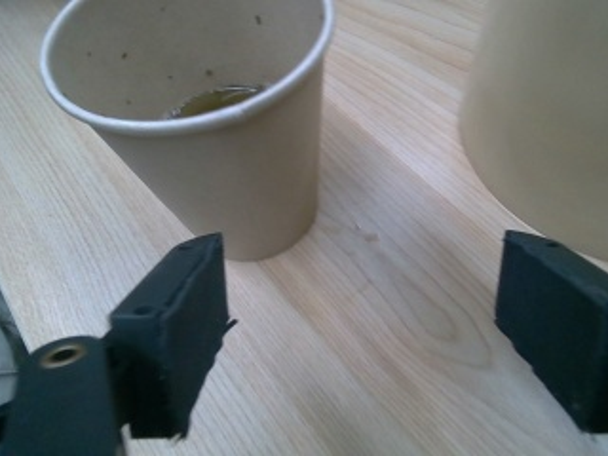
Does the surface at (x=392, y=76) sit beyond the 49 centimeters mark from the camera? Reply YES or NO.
NO
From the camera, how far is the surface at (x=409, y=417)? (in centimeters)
12.7 centimeters
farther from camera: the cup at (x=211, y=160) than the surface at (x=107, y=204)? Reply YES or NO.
NO
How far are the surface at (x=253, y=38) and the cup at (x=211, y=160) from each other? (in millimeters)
65 millimeters
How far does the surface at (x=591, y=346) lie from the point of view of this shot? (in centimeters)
6.5 centimeters
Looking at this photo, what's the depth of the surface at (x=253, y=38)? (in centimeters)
14.2 centimeters
